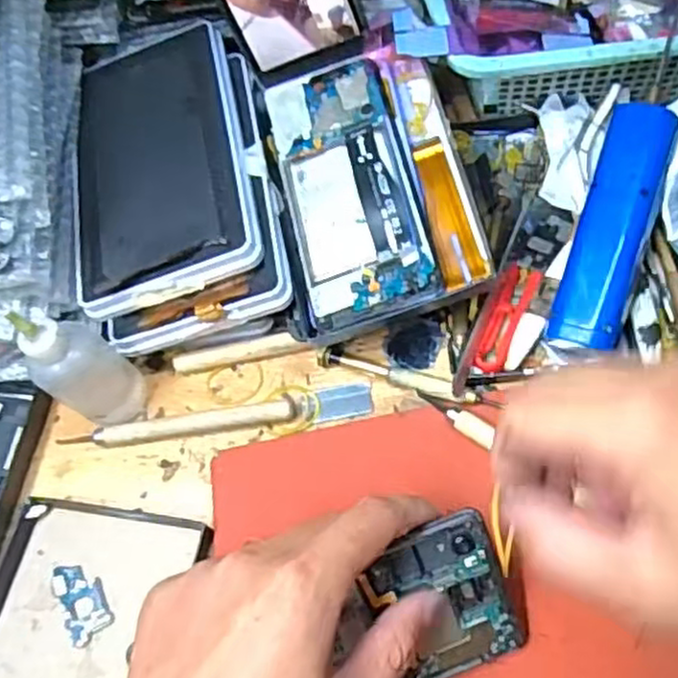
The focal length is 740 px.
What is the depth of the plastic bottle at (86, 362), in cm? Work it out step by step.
Edges: (8, 314), (142, 415)
Physical size across the line of sight ≈ 8.4 cm
Size in pixels = √((142 − 8)² + (415 − 314)²) = 168 px
Distance = focal length × physical size / size in pixels = 740 × 8.4 / 168 = 37.0 cm
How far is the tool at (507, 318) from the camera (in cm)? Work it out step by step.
Edges: (526, 267), (478, 372)
Physical size across the line of sight ≈ 6.3 cm
Size in pixels = √((526 − 478)² + (372 − 267)²) = 115 px
Distance = focal length × physical size / size in pixels = 740 × 6.3 / 115 = 40.5 cm
